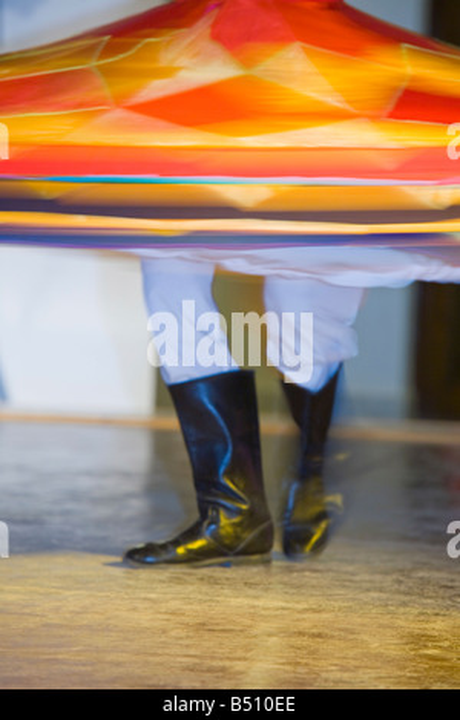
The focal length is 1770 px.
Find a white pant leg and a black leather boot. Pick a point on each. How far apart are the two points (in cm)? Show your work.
White pant leg: pixel (184, 319), depth ≈ 344.0 cm
Black leather boot: pixel (220, 477), depth ≈ 348.2 cm
Difference across the image ≈ 31.8 cm
Depth difference = 348.2 - 344.0 = 4.2 cm
Straight-line distance = √(difference across the image² + depth difference²) = √(31.8² + 4.2²) = 32.1 cm
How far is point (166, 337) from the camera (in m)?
3.453
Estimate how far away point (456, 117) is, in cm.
310.4
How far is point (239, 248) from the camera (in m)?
3.157
